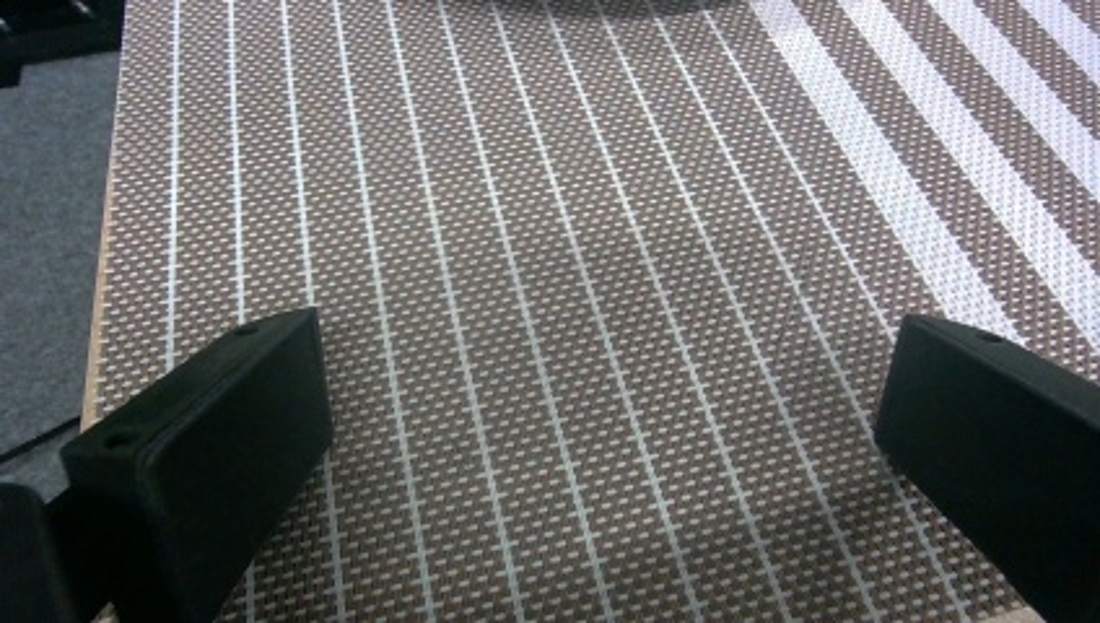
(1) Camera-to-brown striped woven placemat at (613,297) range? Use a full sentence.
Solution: The camera sees the brown striped woven placemat at (613,297) at a depth of 107 mm.
